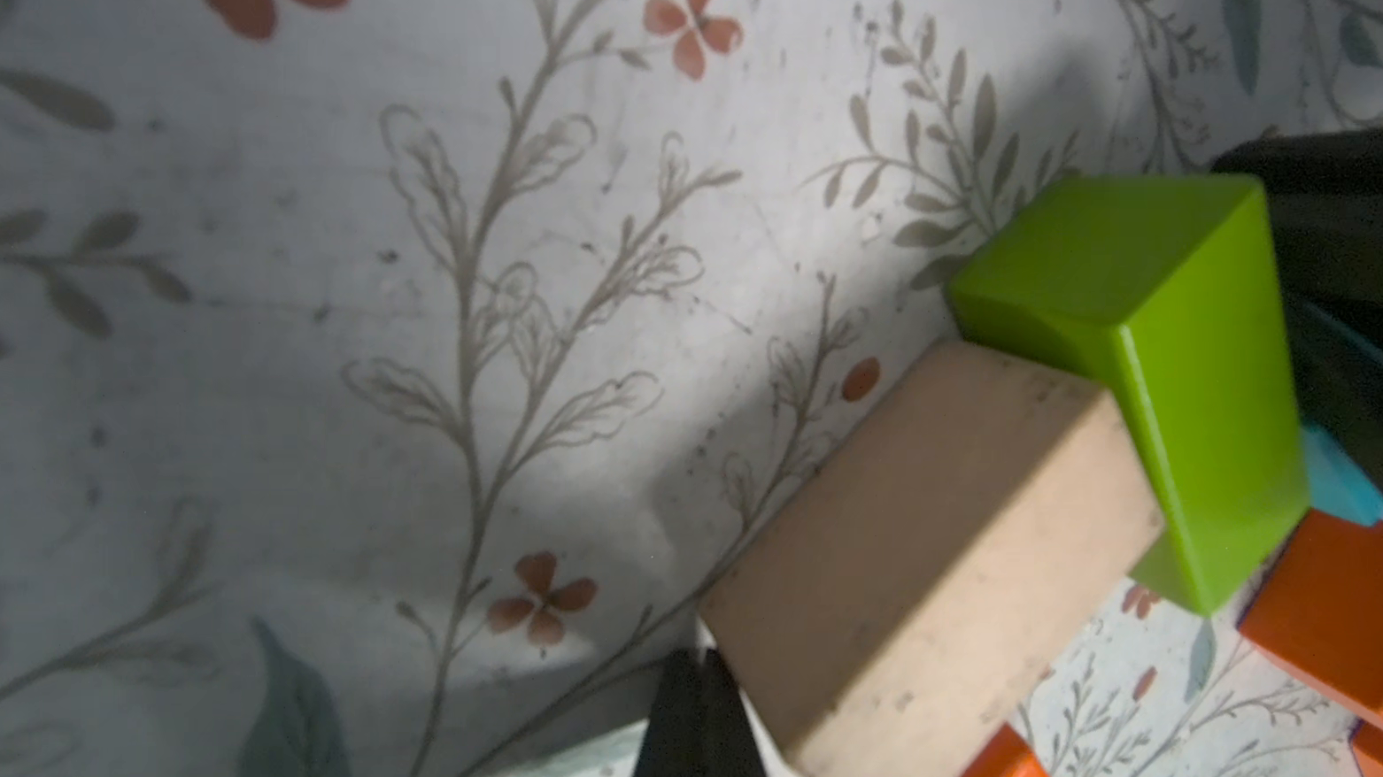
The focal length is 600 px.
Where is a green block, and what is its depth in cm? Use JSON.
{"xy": [1122, 285], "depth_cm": 7.6}
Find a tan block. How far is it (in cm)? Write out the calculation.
Location: (892, 617)
Edge pixels: (780, 747), (1093, 382)
Apparent size = √((1093 - 780)² + (747 - 382)²) = 481 px
Real size ≈ 5.8 cm
Depth = focal length × real size / apparent size = 600 × 5.8 / 481 = 7.2 cm
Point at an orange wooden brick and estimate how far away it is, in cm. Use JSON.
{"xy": [1363, 620], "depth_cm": 14.7}
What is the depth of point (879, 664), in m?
0.070
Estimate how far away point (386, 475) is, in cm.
7.1
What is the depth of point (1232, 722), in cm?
17.4
